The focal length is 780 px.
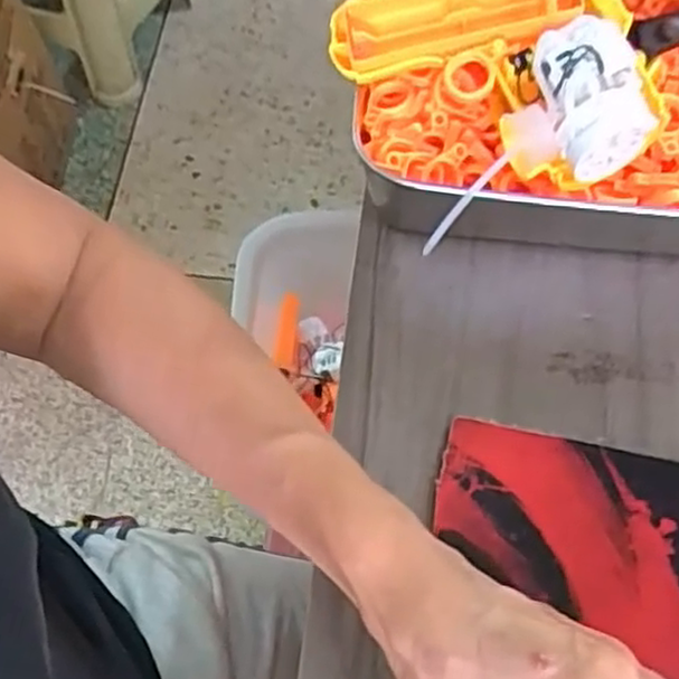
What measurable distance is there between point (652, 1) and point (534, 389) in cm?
22.6

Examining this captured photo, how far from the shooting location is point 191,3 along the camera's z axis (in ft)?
5.527

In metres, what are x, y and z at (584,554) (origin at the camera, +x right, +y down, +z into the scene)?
(0.114, 0.101, 0.352)

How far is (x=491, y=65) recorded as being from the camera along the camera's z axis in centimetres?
40.0

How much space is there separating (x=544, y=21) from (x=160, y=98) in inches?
48.30

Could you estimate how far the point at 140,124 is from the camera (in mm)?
1471

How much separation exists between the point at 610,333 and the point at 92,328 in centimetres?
26.0

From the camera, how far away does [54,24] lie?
4.651 ft

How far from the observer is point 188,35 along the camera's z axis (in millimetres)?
1633

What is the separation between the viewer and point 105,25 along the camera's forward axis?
140.3cm

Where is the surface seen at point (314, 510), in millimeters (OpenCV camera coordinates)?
(-9, 62, 272)

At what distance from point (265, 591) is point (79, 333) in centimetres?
24.0

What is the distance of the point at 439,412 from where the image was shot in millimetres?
390

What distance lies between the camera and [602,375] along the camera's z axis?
40.4 cm

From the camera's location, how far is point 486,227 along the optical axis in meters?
0.441

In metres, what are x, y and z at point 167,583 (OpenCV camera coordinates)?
(-0.104, 0.148, 0.452)
